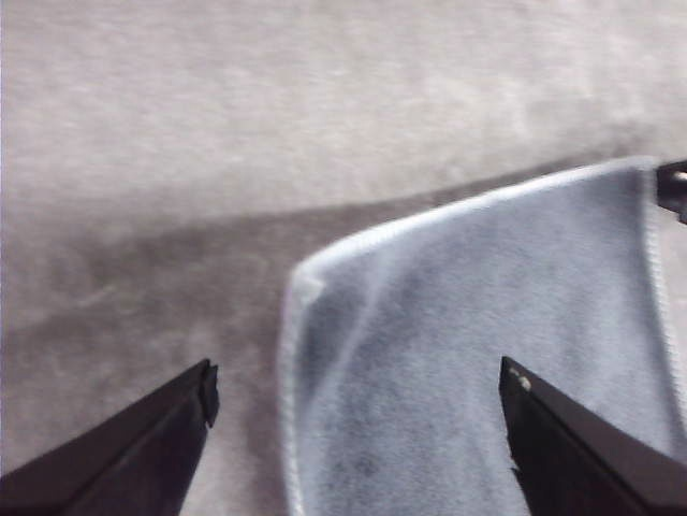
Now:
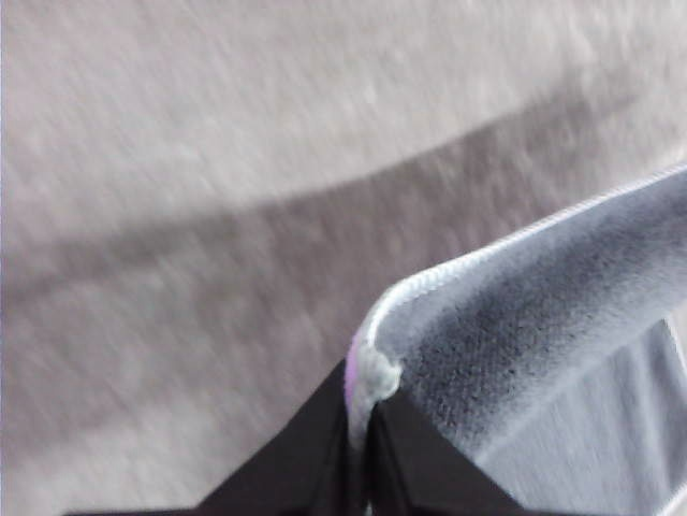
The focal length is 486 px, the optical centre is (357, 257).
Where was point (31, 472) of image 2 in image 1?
out of view
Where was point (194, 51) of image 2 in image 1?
[277, 164]
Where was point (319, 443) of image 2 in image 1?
on the gripper
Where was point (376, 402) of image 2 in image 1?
on the gripper
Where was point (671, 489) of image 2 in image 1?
out of view
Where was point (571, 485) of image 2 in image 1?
out of view
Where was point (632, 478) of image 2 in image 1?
out of view
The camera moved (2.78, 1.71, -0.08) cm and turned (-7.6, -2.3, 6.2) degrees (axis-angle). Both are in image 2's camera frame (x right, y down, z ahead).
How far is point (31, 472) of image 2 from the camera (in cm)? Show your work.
Same point in image 1: out of view, so can't triangulate
Estimated depth ≈ 13.2 cm
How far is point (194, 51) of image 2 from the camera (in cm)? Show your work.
Same point in image 1: (277, 164)
Lens distortion: small
Without the rotation = (277, 164) rotated by (7.6, 2.3, -6.2) degrees = (281, 105)
Shift in x = 281 − 194 = 87 px
Pixels from centre = 281 − 357 = -76 px
Depth = (focal length × move right − pixels from centre × move ahead) / shift = (486 × 2.78 − (-76) × (-0.08)) / 87 = (1351.08 − 6.08) / 87 = 1345 / 87 = 15.5 cm
